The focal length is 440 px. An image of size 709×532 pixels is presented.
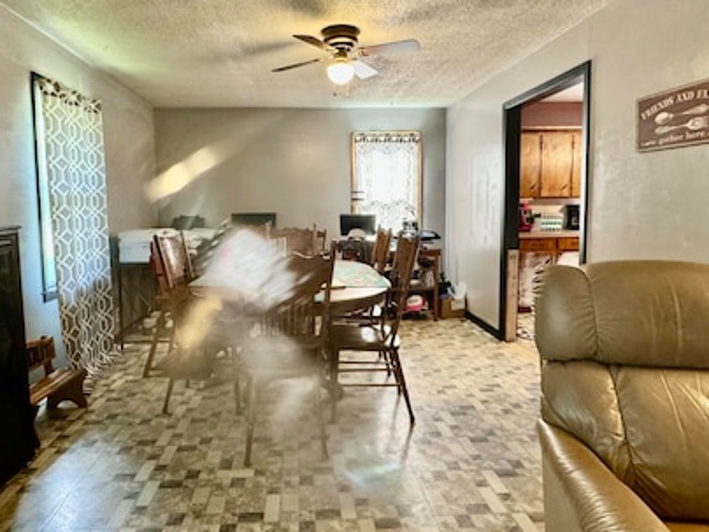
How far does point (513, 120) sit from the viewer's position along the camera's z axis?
405cm

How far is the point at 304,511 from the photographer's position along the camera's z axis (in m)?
1.92

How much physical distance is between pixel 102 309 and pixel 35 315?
0.89 metres

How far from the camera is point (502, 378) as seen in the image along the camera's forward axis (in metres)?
3.43

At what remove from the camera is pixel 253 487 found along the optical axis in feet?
6.78

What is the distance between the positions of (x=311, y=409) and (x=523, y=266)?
3.29 meters

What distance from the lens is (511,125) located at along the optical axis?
4056 millimetres

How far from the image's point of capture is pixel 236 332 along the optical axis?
249 centimetres

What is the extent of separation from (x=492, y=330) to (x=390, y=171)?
237 cm

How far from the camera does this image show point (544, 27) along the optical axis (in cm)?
303

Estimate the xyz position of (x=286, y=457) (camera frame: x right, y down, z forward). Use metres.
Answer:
(-0.36, 0.97, 2.31)

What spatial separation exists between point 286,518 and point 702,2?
2891mm

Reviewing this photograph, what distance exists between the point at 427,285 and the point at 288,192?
2076 millimetres

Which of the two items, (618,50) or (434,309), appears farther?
(434,309)

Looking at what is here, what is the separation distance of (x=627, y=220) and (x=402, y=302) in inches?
52.8

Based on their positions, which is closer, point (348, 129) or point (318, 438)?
point (318, 438)

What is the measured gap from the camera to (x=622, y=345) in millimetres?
1461

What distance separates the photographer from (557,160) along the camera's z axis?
17.1 feet

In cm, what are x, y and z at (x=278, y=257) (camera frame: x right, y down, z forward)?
(-48, -6, 271)

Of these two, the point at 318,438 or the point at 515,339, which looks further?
the point at 515,339

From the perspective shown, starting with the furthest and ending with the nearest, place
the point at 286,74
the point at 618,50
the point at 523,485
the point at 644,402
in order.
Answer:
the point at 286,74 → the point at 618,50 → the point at 523,485 → the point at 644,402

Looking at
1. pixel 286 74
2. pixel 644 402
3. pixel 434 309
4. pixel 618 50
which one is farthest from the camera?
pixel 434 309

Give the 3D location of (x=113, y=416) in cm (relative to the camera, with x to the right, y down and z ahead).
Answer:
(-149, 92, 266)
